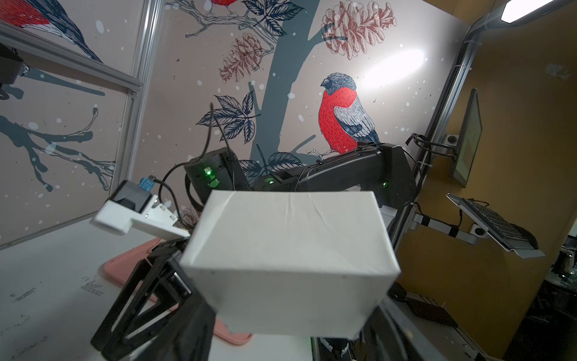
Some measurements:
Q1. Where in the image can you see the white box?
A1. (290,260)

